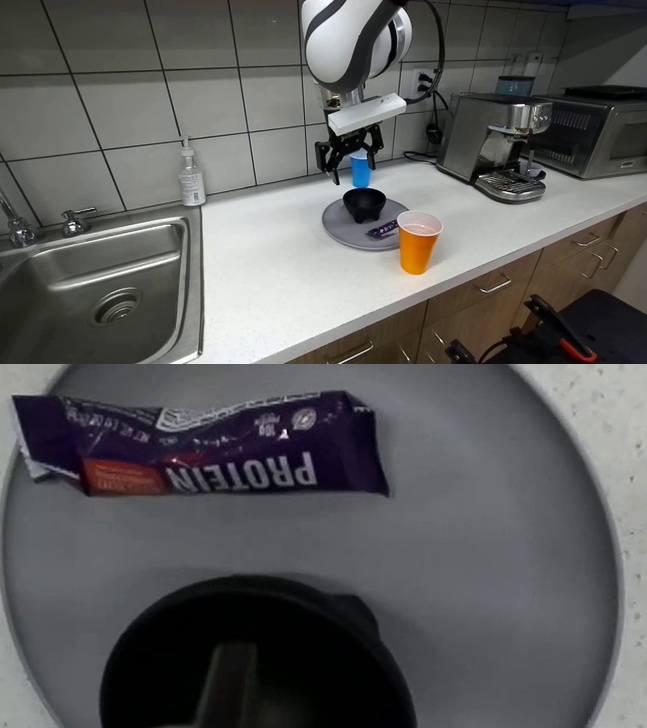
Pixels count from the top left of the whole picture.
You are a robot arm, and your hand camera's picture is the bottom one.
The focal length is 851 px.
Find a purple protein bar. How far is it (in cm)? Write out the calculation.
Location: (203, 448)
Opposite edges: (21, 444), (376, 444)
Span in the image = 376 − 21 = 355 px
Actual span ≈ 14.4 cm
Depth = focal length × actual span ÷ span in the image = 851 × 14.4 ÷ 355 = 34.5 cm
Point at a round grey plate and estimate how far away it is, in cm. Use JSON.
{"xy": [506, 552], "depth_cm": 34.3}
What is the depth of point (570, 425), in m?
0.324
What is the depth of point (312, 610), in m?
0.299
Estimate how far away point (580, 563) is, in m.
0.338
